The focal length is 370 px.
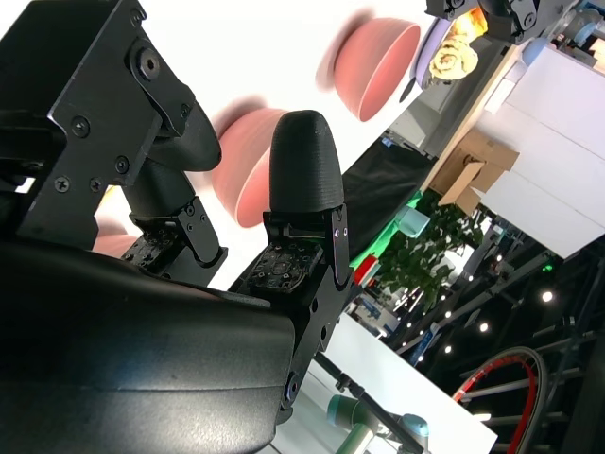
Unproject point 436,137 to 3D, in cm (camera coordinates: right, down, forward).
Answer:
(72.3, -50.8, 205.4)

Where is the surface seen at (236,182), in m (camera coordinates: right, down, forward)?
(-0.059, -0.041, 0.325)

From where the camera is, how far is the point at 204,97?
28.8 cm

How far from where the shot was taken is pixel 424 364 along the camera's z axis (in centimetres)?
496.9

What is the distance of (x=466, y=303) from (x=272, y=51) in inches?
203.41

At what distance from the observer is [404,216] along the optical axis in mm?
1135

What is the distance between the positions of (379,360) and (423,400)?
0.988 ft

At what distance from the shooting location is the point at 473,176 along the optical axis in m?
2.026

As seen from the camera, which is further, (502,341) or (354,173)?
(502,341)

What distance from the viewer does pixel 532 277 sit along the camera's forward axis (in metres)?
4.515

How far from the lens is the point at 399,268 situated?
12.462ft

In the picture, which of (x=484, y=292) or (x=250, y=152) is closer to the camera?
(x=250, y=152)

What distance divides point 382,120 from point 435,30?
208mm

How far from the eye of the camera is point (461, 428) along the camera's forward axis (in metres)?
1.925

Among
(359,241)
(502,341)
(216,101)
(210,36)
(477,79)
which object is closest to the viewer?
(210,36)

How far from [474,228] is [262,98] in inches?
142.62

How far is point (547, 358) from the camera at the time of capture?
392.5cm

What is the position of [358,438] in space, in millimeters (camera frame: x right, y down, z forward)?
(187, 731, 1294)

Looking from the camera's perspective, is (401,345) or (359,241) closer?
(359,241)

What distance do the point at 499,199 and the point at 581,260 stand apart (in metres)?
2.751

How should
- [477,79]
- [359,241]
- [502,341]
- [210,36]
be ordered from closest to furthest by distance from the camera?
1. [210,36]
2. [359,241]
3. [477,79]
4. [502,341]

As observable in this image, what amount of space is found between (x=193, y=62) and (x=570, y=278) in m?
5.065

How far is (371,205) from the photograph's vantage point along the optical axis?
3.516 feet
